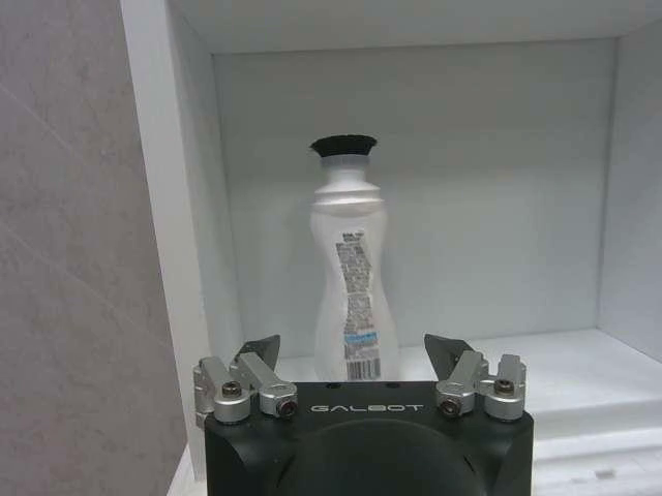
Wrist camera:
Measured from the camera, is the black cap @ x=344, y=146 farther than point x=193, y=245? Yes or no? Yes.
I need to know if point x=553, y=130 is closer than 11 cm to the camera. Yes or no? No.
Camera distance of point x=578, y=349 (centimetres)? Approximately 27.9 cm.
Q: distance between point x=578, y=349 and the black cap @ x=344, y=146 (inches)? Approximately 8.5 in.
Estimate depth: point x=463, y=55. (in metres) Approximately 0.266 m.
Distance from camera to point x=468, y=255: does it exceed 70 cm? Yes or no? No.
